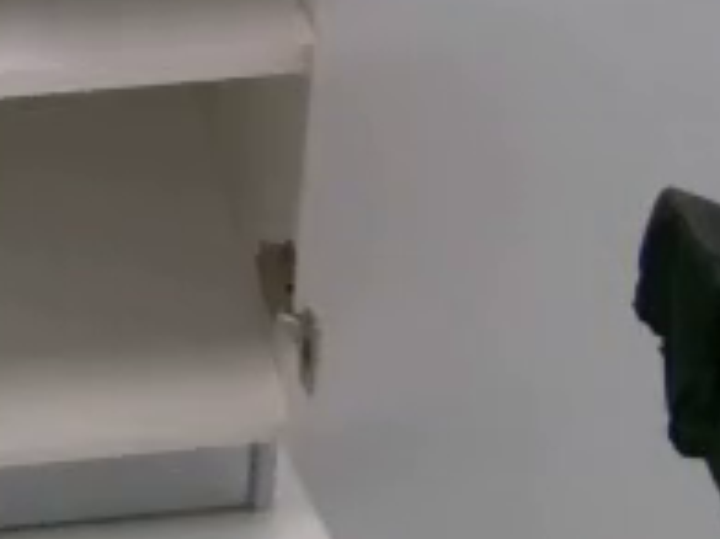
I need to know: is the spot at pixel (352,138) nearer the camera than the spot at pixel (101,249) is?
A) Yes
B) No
A) Yes
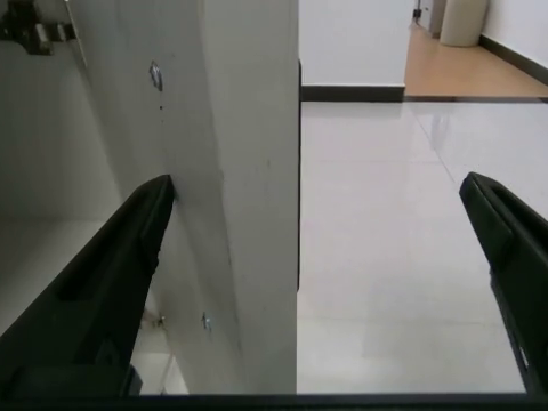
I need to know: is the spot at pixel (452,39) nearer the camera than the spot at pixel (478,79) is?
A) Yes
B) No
B) No
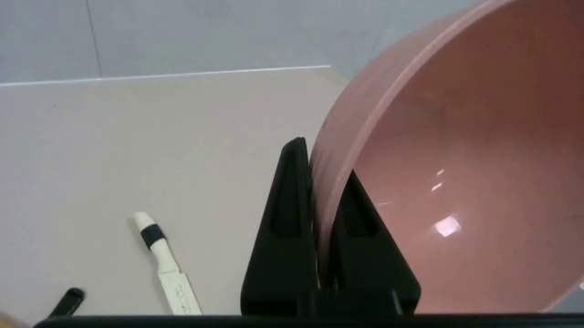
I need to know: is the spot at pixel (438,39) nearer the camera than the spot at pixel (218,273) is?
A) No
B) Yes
B) Yes
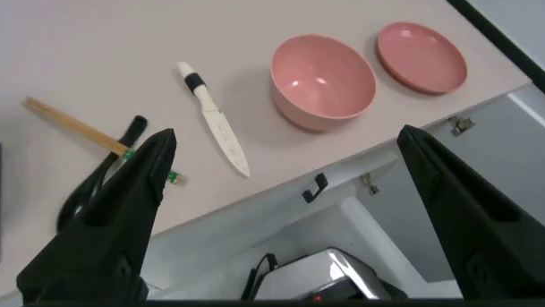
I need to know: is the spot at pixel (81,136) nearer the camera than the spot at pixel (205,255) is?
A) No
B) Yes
B) Yes
